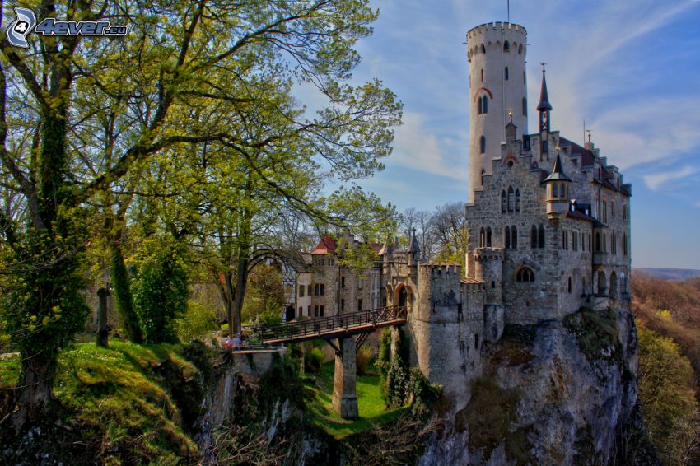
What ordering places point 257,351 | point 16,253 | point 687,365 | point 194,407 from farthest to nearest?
point 687,365 → point 257,351 → point 194,407 → point 16,253

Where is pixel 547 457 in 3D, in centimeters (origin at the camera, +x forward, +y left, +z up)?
(2678, -1165, -1325)

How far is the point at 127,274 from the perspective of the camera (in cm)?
1797

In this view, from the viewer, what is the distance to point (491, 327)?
2944cm

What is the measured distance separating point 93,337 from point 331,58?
21361mm

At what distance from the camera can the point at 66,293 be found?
1073 cm

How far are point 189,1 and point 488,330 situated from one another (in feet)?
83.5

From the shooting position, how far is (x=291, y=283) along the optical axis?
42.2 m

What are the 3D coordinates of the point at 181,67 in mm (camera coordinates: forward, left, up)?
(10438, 3876, 3801)

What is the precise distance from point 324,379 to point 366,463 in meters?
11.4

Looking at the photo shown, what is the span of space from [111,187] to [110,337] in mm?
10816

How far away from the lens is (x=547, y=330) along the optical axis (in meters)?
29.1

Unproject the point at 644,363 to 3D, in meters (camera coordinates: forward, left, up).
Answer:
(42.81, -27.80, -12.32)

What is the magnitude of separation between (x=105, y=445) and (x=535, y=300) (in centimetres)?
2625

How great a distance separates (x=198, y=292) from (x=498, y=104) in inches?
1137

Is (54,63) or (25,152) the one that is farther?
(25,152)

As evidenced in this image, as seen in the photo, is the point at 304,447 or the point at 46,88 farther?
the point at 304,447

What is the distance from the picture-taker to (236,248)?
20.4m

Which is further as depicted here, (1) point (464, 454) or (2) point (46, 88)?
(1) point (464, 454)

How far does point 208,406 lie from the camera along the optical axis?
51.0 ft

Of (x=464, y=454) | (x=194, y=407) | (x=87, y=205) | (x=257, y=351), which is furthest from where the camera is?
(x=464, y=454)

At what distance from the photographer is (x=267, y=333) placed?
23.8 meters

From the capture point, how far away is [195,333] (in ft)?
89.4
